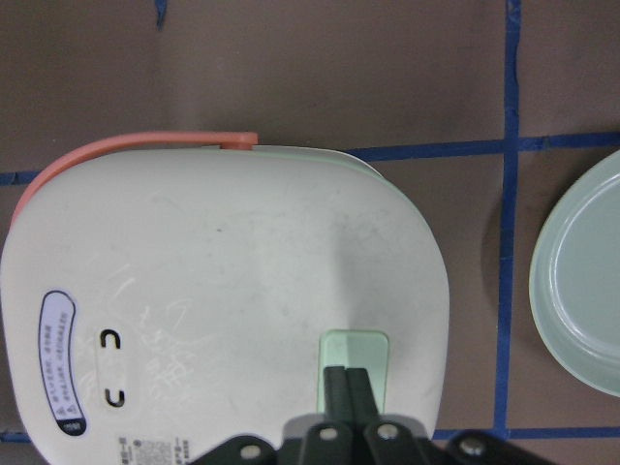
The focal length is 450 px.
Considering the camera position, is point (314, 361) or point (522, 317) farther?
point (522, 317)

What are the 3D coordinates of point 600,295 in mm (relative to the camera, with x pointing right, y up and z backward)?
(217, -48, -338)

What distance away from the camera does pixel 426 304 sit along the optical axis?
170 mm

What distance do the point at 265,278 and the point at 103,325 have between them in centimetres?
6.7

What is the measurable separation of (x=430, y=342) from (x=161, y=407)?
0.359 ft

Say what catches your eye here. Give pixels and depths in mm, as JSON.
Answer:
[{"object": "pale green button", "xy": [354, 355], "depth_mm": 170}]

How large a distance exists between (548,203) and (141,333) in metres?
0.297

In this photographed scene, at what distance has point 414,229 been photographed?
0.169m

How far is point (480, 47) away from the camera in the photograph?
31.5 centimetres

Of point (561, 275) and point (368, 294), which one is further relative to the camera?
point (561, 275)

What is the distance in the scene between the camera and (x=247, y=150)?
18.8cm

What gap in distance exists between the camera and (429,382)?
17.7 cm

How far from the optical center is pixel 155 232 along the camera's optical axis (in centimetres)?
16.6

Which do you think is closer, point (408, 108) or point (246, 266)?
point (246, 266)

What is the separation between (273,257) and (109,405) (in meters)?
0.093

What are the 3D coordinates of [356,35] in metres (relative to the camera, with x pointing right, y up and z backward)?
(0.031, 0.140, -0.320)

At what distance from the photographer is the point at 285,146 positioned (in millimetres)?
315

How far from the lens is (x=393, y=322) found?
6.63 inches
